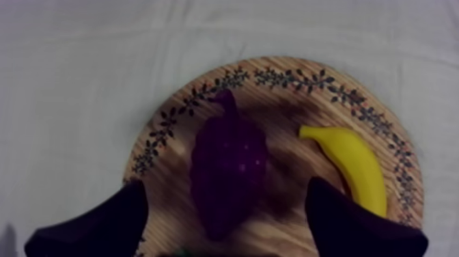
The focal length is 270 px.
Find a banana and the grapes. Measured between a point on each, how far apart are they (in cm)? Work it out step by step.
Banana: pixel (356, 167), depth ≈ 21.2 cm
Grapes: pixel (229, 167), depth ≈ 20.5 cm
Gap in the image plane ≈ 11.0 cm
Depth gap = 21.2 - 20.5 = 0.7 cm
Distance = √(gap in the image plane² + depth gap²) = √(11.0² + 0.7²) = 11.0 cm
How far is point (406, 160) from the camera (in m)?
0.23
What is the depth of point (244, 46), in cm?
28.1
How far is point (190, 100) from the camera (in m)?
0.27
